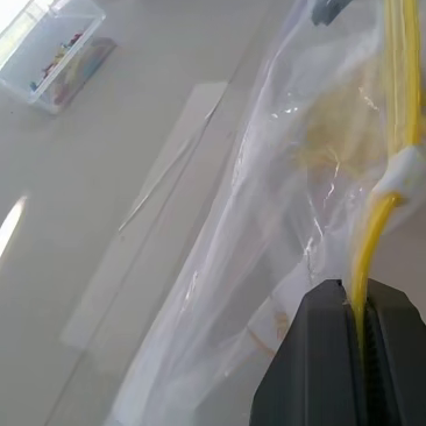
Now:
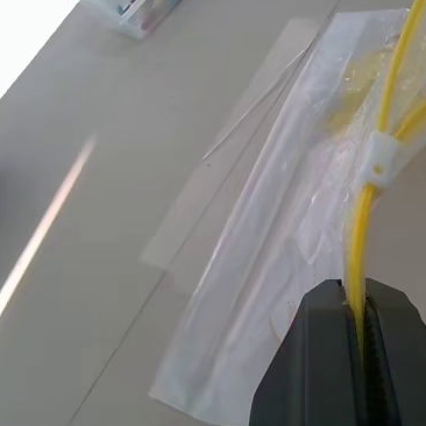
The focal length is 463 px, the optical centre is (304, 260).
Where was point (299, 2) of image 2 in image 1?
[204, 68]
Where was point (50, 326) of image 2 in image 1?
out of view
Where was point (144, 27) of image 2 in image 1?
[58, 101]
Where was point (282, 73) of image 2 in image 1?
[191, 137]
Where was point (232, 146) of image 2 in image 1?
[147, 213]
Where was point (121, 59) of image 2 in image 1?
[37, 135]
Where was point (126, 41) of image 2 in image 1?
[41, 116]
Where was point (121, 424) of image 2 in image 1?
out of view
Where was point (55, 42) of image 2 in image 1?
out of view
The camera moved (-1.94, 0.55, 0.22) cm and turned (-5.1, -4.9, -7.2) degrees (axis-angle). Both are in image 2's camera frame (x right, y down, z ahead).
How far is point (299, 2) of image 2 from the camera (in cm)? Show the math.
Match in image 1: (204, 68)
Lens distortion: small
Corrected for the turn = (204, 68) rotated by (5.1, 4.9, 7.2) degrees = (269, 12)
Shift in x = 269 − 299 = -30 px
Pixels from centre = 269 − 304 = -35 px
Depth = (focal length × move right − pixels from centre × move ahead) ÷ shift = (463 × (-1.94) − (-35) × 0.22) ÷ (-30) = (-898.22 − (-7.7)) ÷ (-30) = -890.52 ÷ (-30) = 29.7 cm
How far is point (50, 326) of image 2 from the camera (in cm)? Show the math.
Match in image 1: out of view, so can't triangulate
Estimated depth ≈ 26.3 cm
